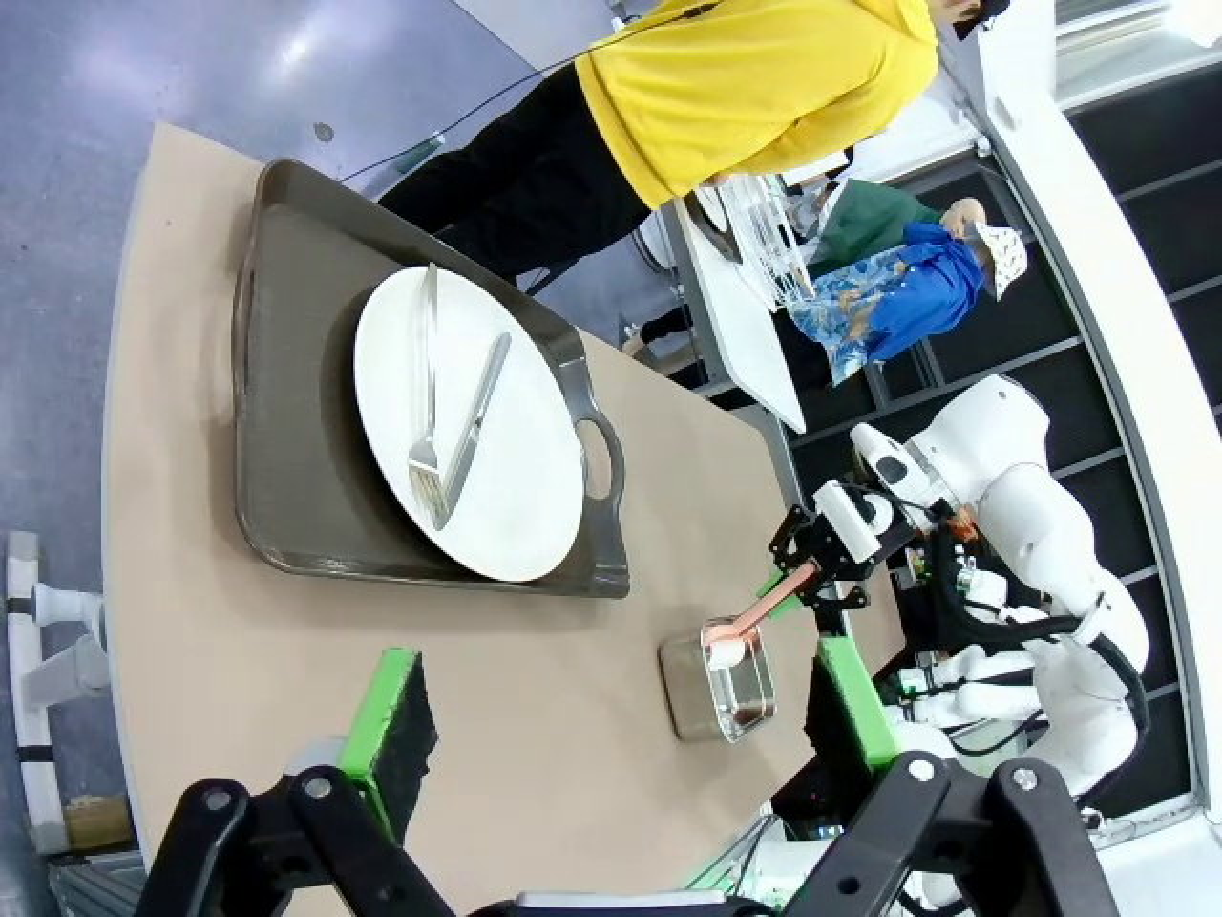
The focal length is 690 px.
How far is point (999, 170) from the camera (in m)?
3.751
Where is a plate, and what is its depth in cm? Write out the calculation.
Position in the image: (514, 476)
Opposite edges: (393, 276), (542, 573)
Span in pixels = √((542 - 393)² + (573 - 276)²) = 332 px
Real span ≈ 24.9 cm
Distance from the camera = focal length × real span / span in pixels = 690 × 24.9 / 332 = 51.8 cm
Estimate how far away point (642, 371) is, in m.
0.897
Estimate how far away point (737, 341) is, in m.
1.528
